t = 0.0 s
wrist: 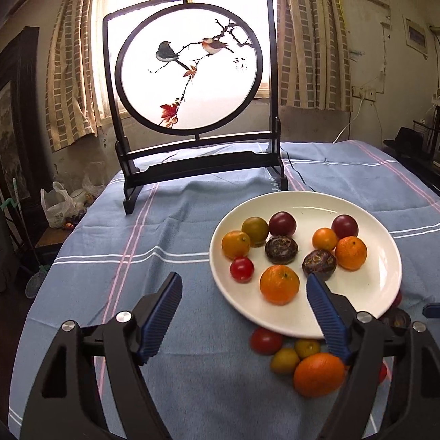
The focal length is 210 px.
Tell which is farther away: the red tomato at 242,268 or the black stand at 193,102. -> the black stand
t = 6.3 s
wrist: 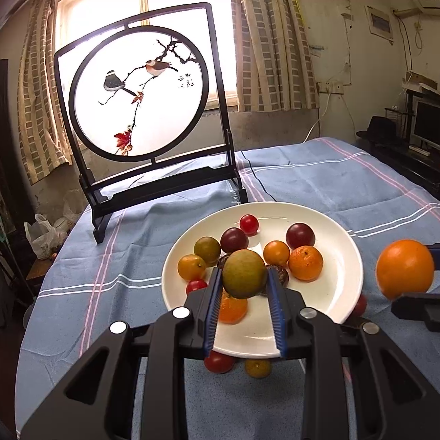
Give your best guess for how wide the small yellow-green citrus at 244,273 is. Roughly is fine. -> 1 in
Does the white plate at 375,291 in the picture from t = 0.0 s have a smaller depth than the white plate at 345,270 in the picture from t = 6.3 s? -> yep
